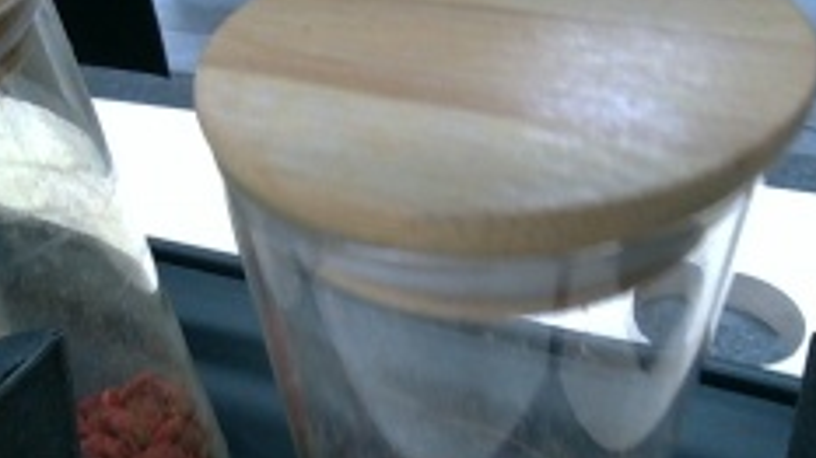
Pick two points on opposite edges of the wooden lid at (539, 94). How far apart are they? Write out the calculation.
Actual size ≈ 6.2 cm
Opposite edges: (197, 94), (810, 94)
Size in the image = 810 - 197 = 613 px
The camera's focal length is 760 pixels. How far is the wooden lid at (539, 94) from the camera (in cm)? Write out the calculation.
Distance from the camera = focal length × actual size / size in the image = 760 × 6.2 / 613 = 7.7 cm
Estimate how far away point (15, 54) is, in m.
0.124
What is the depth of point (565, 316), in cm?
7.6
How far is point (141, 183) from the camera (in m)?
0.368
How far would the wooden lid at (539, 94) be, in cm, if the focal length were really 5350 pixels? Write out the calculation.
Distance from the camera = focal length × actual size / size in the image = 5350 × 6.2 / 613 = 54.1 cm
